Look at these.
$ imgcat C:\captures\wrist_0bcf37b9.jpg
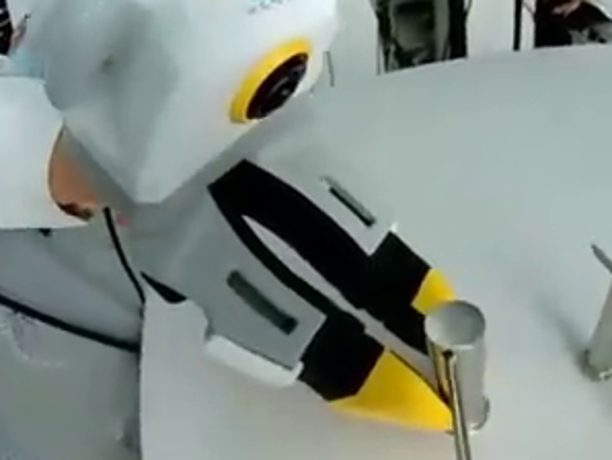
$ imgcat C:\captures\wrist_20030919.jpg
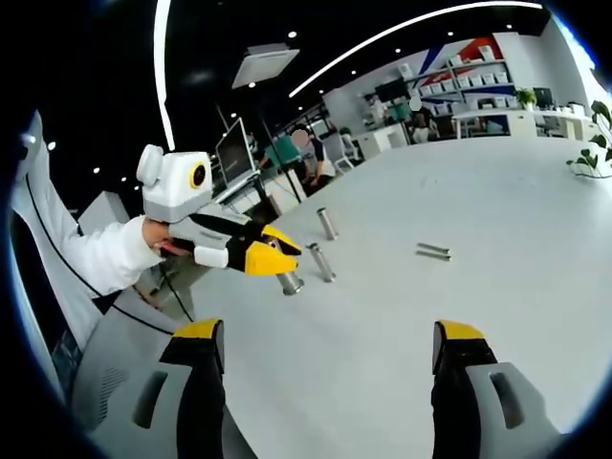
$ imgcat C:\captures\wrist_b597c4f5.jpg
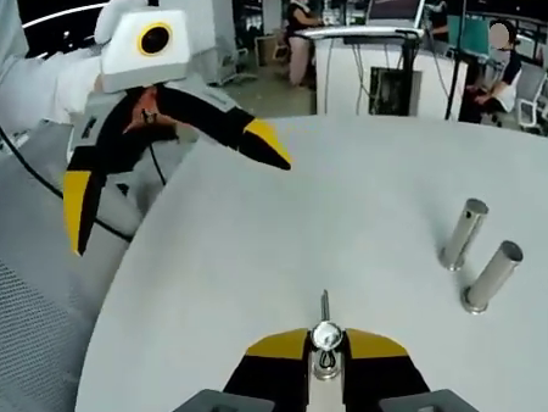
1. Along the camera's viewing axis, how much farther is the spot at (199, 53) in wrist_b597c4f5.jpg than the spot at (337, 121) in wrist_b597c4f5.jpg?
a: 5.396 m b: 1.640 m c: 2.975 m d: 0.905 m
c
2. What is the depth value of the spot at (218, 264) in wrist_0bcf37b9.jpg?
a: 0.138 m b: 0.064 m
a
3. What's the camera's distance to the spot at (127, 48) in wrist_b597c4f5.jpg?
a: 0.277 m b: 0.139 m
b
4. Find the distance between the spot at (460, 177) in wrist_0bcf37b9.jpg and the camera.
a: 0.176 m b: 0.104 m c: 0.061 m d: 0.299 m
d
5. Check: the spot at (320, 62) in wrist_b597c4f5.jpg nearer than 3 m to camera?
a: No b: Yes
b
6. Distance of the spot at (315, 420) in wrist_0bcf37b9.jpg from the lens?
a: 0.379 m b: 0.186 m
b
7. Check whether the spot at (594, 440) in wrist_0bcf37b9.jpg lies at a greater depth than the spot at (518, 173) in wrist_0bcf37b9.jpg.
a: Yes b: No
b
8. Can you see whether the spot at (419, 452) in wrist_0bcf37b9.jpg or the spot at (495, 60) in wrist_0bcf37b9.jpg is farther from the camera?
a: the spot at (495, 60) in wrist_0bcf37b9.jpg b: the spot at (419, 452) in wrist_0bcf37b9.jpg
a
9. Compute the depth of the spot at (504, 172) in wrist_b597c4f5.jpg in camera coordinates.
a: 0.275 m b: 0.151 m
a
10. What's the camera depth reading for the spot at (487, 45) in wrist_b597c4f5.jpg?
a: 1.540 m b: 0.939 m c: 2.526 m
b
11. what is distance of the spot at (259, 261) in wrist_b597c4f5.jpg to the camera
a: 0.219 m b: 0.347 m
a
